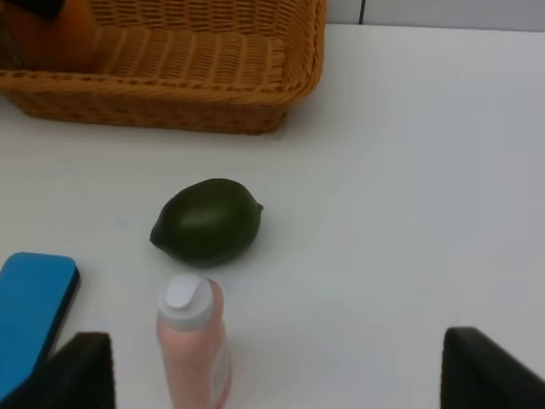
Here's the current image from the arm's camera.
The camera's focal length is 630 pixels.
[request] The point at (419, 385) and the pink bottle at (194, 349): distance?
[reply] Roughly 16.0 cm in a straight line.
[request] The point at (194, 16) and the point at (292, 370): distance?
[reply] Roughly 35.8 cm in a straight line.
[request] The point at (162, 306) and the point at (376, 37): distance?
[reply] Roughly 41.1 cm in a straight line.
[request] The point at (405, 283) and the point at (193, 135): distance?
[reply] Roughly 21.4 cm in a straight line.
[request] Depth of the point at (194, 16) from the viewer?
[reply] Approximately 60.1 cm.
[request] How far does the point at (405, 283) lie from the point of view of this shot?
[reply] Roughly 44.3 cm from the viewpoint.
